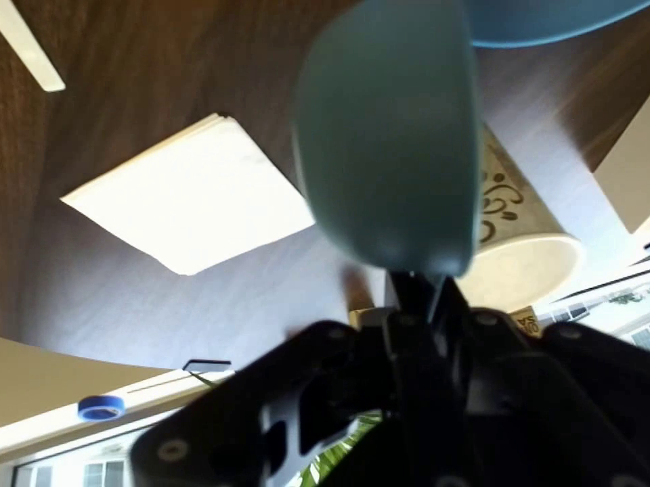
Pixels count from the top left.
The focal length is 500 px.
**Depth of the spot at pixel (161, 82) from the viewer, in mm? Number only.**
259

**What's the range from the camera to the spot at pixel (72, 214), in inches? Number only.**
12.9

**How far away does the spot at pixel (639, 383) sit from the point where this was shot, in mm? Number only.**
103

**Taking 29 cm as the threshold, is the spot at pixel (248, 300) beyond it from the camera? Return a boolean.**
true

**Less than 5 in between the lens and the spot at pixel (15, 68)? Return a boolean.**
false

